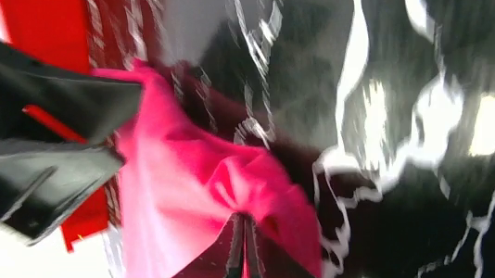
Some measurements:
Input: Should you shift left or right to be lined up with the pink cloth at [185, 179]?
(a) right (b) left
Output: (b)
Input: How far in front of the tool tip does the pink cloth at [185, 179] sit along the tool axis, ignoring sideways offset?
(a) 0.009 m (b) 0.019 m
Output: (b)
